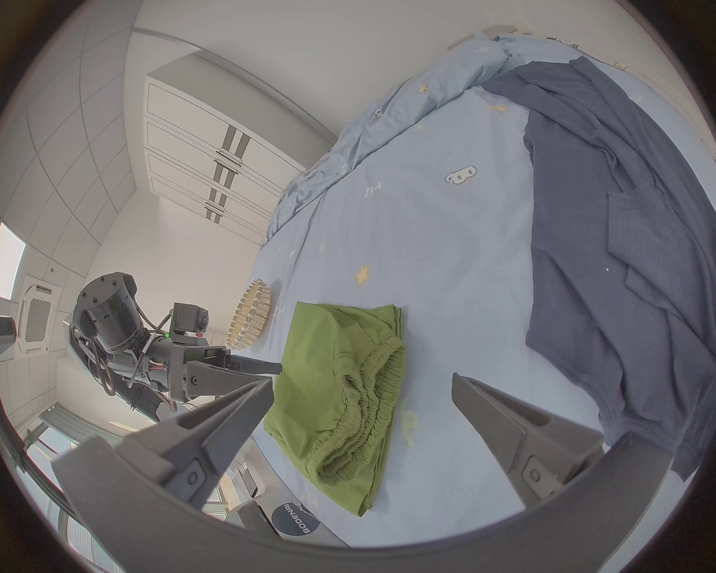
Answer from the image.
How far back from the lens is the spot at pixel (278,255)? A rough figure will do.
859 millimeters
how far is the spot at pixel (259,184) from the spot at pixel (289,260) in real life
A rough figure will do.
1222 millimeters
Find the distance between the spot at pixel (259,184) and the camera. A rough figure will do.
1428 millimeters
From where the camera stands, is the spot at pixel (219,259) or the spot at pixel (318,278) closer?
the spot at pixel (318,278)
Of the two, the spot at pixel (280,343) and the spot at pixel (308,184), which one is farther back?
the spot at pixel (308,184)
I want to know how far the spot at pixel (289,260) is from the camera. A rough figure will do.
695 millimeters
